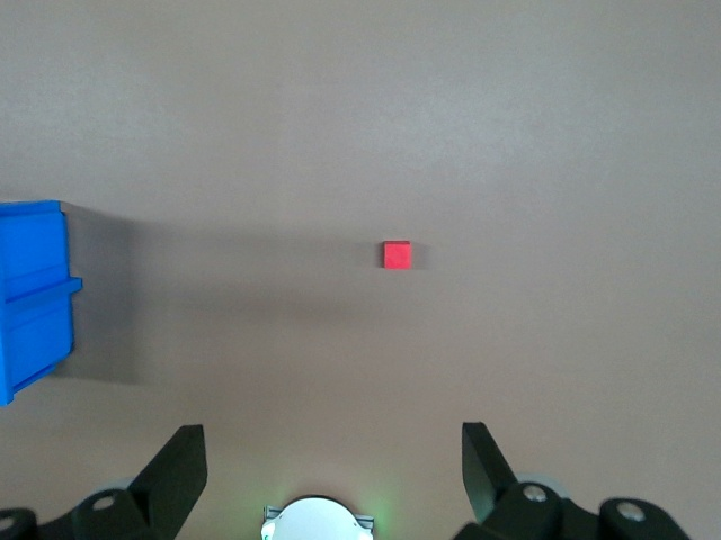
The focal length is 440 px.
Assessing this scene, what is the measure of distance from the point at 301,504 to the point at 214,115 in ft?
2.042

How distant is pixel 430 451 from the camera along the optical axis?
0.704 metres

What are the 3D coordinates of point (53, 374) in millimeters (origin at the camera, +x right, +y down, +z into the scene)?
(-503, 167, 701)

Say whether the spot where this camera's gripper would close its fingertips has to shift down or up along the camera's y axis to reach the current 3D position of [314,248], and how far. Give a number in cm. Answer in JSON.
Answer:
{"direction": "up", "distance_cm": 9.4}

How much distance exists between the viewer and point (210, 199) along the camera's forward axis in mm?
628

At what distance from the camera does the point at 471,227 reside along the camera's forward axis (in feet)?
2.040

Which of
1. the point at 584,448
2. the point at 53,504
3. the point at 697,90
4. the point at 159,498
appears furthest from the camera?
the point at 53,504

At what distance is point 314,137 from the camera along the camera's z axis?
1.980ft

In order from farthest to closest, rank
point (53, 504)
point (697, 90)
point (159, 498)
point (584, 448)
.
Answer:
1. point (53, 504)
2. point (584, 448)
3. point (697, 90)
4. point (159, 498)

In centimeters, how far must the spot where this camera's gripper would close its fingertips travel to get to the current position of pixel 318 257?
48.7

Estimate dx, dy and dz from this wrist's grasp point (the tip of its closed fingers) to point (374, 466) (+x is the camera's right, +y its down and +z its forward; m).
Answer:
(0.030, 0.261, 0.551)

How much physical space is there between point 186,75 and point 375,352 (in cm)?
47.8

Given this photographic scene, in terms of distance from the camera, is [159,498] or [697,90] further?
[697,90]

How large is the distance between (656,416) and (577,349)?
0.570 feet

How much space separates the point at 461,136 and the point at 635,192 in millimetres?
256

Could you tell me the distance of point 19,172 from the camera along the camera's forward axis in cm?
63.1

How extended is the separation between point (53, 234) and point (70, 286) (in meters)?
0.080

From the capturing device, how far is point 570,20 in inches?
21.89

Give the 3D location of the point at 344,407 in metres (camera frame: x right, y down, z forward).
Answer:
(-0.030, 0.217, 0.693)

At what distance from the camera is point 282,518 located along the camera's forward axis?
0.717 meters

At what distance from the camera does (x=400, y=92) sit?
585 mm

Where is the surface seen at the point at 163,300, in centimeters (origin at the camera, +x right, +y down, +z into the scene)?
(-30.5, 4.5, 66.6)

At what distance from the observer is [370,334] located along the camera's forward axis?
664 mm

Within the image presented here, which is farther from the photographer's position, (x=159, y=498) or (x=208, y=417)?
(x=208, y=417)

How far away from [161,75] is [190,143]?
0.315 feet

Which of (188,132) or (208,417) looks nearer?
(188,132)

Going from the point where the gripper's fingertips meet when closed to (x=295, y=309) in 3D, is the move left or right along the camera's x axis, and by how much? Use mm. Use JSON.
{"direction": "left", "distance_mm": 91}
